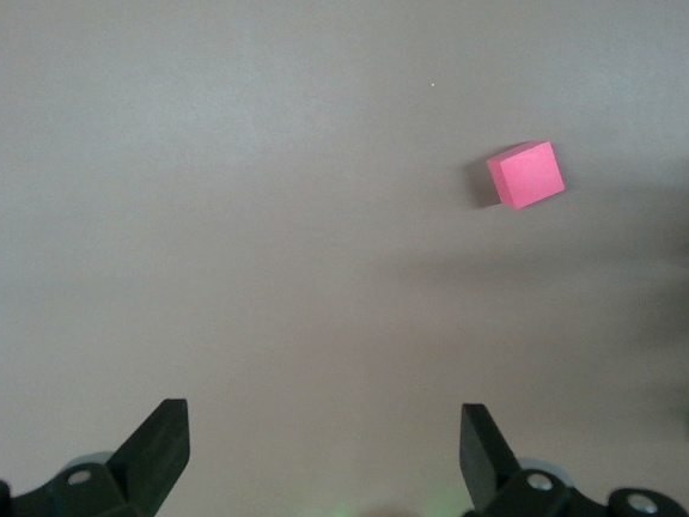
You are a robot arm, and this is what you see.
The depth of the surface at [241, 174] is 60 cm.
Looking through the camera, the surface at [535, 126] is about 56 cm away.
The surface at [168, 372] has a depth from the camera of 67 cm.
